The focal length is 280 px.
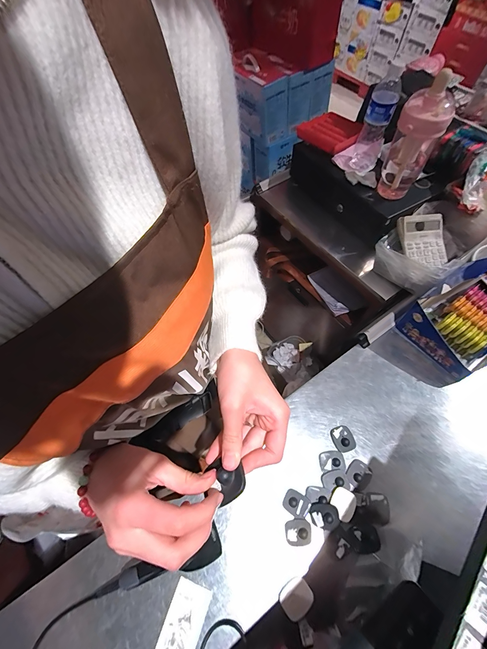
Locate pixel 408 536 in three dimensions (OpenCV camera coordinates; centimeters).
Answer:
(27.4, 35.2, 46.9)

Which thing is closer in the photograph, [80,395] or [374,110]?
[80,395]

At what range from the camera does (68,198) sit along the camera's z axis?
0.160 m

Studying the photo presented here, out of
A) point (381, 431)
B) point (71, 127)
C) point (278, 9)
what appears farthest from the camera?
point (278, 9)

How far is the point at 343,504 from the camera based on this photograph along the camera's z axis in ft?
1.609

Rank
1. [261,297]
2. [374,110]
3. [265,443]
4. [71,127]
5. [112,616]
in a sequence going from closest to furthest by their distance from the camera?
[71,127]
[265,443]
[261,297]
[112,616]
[374,110]

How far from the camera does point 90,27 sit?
0.478ft

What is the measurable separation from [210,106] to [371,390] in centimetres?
59.4

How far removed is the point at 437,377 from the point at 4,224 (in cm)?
74.7

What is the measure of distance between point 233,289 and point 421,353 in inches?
21.46

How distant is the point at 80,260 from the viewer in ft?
0.589

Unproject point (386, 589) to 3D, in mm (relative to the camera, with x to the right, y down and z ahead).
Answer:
(216, 400, 426)

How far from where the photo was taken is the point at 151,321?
207 mm

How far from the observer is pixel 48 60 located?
131 millimetres

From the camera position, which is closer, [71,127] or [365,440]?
[71,127]

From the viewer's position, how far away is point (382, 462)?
0.541m

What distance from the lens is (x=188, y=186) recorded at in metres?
0.214

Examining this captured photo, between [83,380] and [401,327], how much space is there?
0.680 m

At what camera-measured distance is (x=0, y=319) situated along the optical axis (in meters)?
0.161

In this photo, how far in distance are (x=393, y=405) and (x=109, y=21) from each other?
67.7cm

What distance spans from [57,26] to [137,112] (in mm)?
47

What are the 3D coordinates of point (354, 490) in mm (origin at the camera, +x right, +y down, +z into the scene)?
(200, 298, 507)

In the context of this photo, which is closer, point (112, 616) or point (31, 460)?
point (31, 460)
